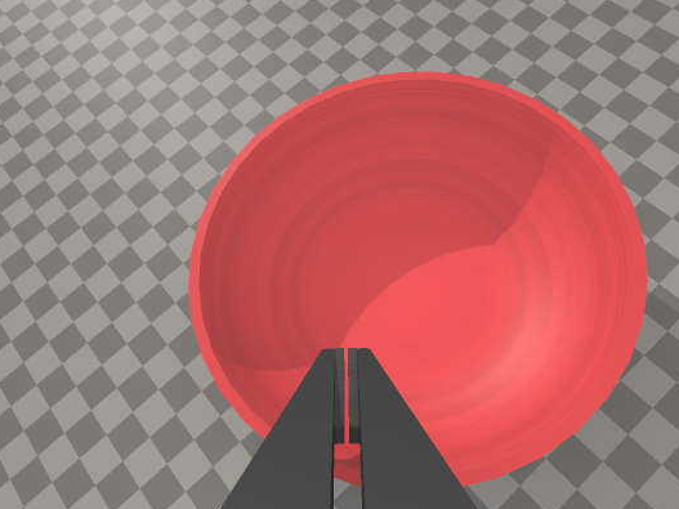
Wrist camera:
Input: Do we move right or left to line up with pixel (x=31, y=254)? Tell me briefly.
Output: Left!
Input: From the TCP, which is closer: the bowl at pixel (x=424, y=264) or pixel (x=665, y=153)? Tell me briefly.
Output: The closer one is the bowl.
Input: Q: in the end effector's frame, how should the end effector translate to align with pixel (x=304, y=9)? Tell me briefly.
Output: Jog 1.6 cm to the left and 7.7 cm up.
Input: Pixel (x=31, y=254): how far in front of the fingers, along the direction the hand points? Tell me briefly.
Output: Estimated 6.9 cm.
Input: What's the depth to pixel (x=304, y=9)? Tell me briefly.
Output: About 19.4 cm from the camera.
